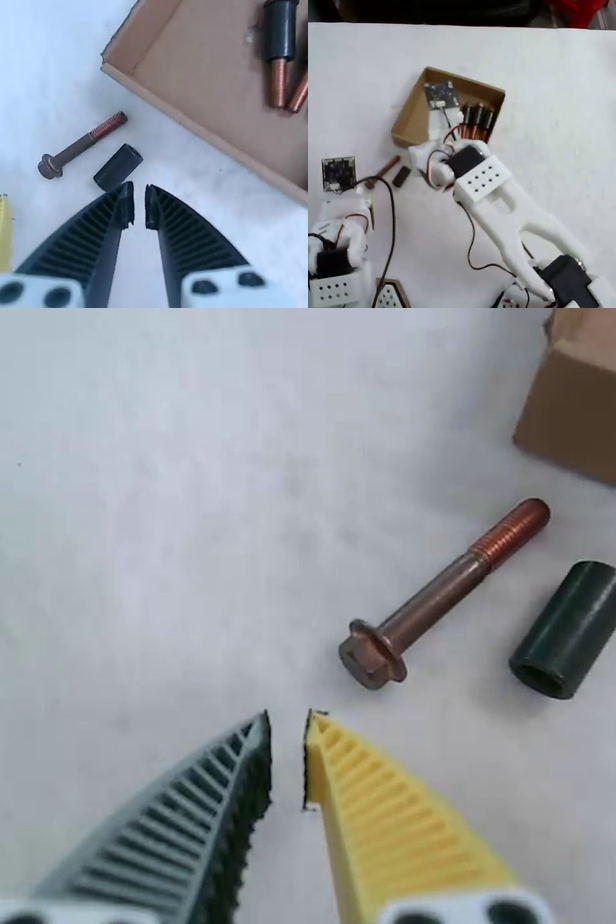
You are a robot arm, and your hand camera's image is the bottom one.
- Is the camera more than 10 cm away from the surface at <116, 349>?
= Yes.
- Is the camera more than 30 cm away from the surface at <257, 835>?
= No.
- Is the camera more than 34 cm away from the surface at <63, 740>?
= No.
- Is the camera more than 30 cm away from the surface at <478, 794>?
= No.
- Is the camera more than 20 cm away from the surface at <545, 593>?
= No.
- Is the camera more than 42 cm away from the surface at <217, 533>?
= No.
